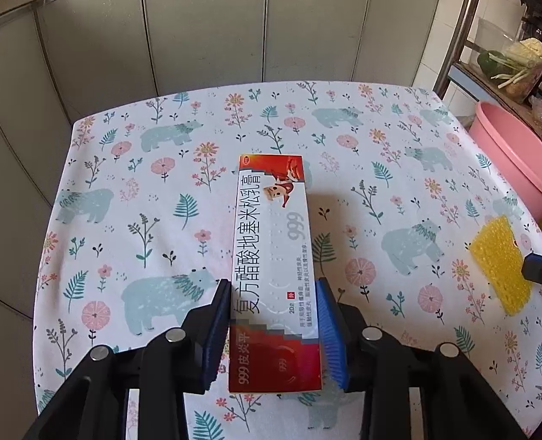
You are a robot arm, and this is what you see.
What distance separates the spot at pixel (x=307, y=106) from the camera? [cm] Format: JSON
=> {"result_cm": 28.2}
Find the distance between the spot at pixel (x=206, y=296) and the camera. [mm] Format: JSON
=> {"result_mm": 153}
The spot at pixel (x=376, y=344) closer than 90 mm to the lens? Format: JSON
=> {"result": true}
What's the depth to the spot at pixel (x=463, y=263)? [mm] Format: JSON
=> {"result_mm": 175}
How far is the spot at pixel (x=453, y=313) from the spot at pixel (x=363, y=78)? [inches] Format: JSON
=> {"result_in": 44.5}
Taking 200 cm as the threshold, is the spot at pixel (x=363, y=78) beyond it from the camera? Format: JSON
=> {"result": false}
